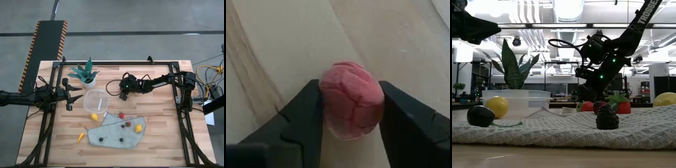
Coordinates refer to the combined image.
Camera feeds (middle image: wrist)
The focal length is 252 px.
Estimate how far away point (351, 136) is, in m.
0.093
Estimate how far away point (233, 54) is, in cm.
11.0
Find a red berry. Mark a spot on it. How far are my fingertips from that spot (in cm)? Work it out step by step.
Where the fingertips would meet: at (356, 91), depth ≈ 10.9 cm
Red berry: at (350, 99), depth ≈ 8.8 cm
Ahead = object depth - fingertip depth = 8.8 - 10.9 = -2.1 cm
Right of the fingertips ≈ -0.4 cm
Down from the fingertips ≈ -0.1 cm
Distance = √(ahead² + right² + down²) = √((-2.1)² + (-0.4)² + (-0.1)²) = 2.1 cm
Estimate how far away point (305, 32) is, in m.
0.119
